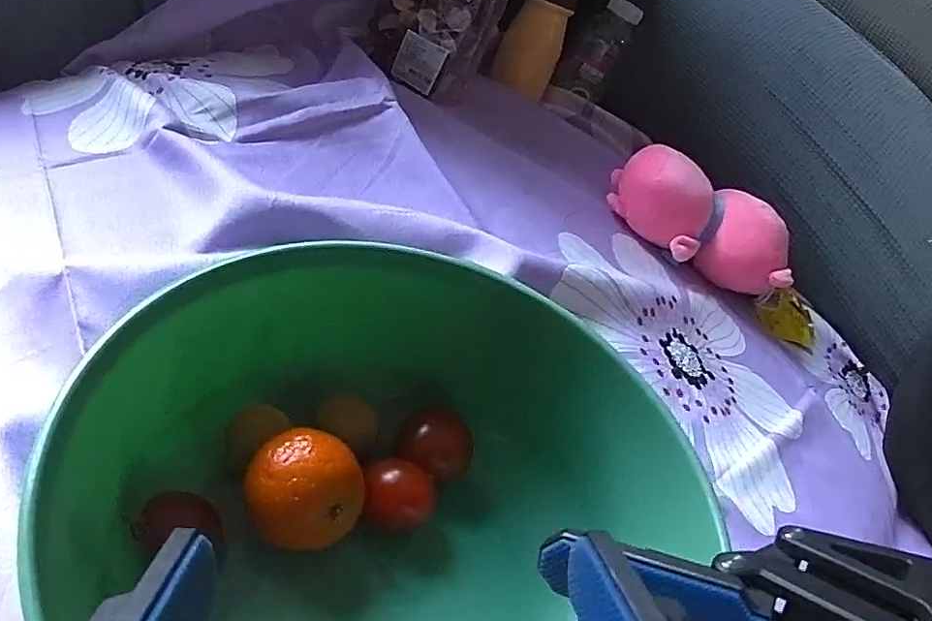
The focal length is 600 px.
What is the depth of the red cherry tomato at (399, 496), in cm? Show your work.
Real size ≈ 2.6 cm
Opposite edges: (398, 531), (401, 459)
Size in the image = √((401 - 398)² + (531 - 459)²) = 72 px
Depth = focal length × real size / size in the image = 600 × 2.6 / 72 = 21.7 cm
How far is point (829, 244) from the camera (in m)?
0.480
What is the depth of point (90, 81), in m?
0.352
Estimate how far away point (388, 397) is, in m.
0.237
